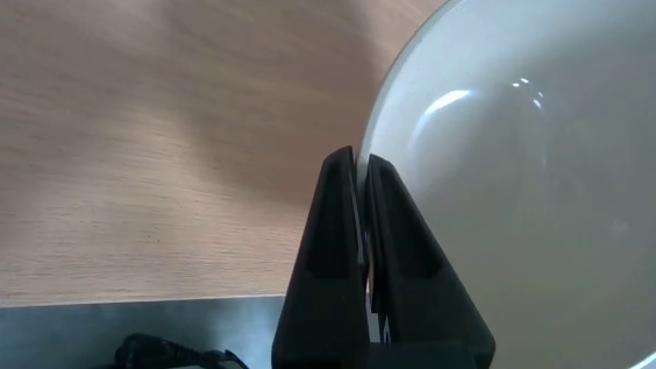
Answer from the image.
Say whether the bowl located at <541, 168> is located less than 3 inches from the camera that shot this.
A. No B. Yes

A

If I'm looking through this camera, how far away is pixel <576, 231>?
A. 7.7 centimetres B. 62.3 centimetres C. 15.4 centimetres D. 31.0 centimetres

C

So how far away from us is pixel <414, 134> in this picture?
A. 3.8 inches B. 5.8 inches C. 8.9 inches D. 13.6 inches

B

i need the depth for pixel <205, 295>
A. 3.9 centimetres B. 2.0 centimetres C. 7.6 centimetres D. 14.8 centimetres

D

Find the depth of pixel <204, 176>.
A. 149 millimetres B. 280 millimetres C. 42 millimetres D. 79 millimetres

A

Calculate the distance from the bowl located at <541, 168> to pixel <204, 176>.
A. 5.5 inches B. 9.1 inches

A

